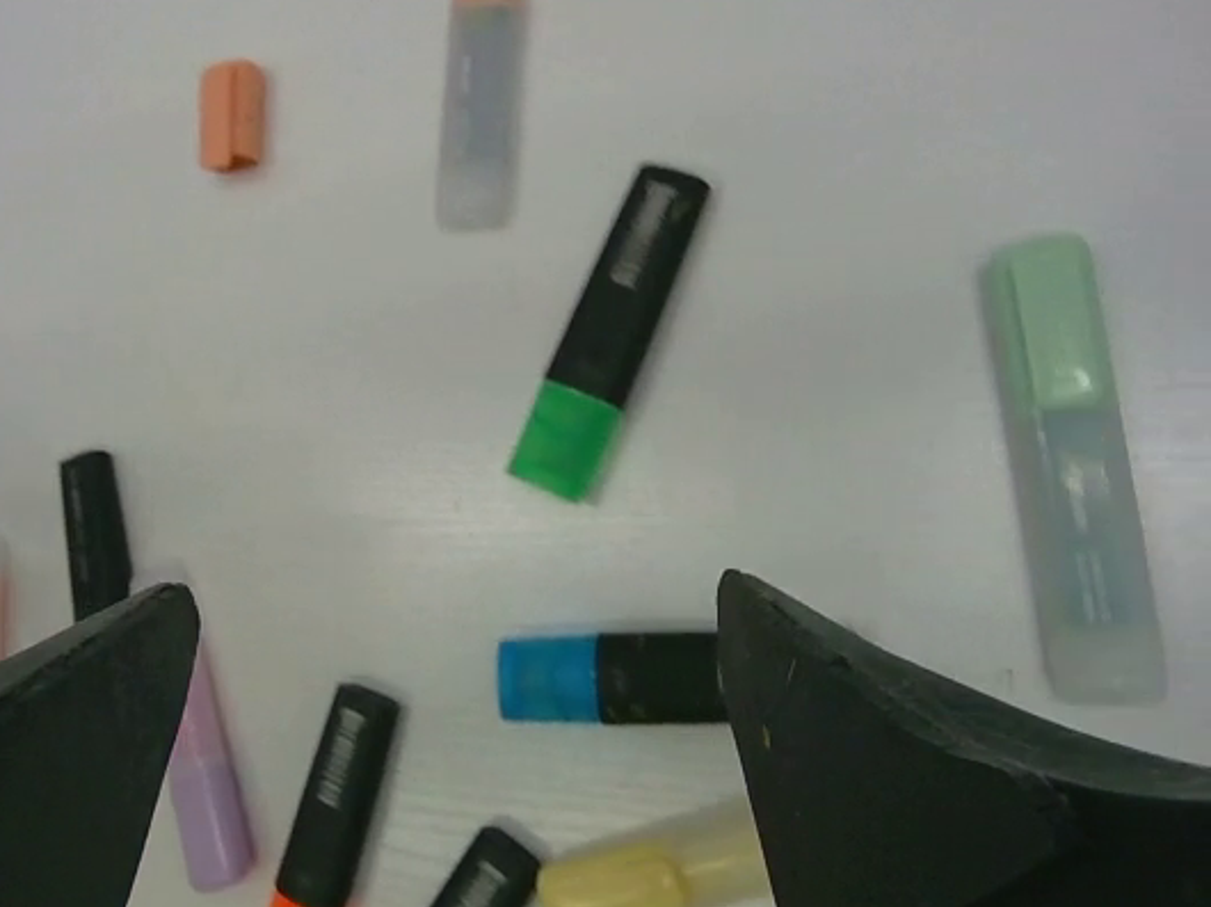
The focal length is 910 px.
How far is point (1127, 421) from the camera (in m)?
0.228
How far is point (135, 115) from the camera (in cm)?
37.7
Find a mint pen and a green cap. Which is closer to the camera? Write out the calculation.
Mint pen: pixel (1075, 467), depth ≈ 22.1 cm
Green cap: pixel (565, 437), depth ≈ 27.4 cm
Compare the depths: 22.1 < 27.4
Closer to the camera: mint pen
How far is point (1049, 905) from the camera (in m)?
0.062
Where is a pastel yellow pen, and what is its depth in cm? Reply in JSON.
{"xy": [652, 878], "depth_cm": 25.3}
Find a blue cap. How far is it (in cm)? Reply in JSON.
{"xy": [547, 677], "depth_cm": 27.0}
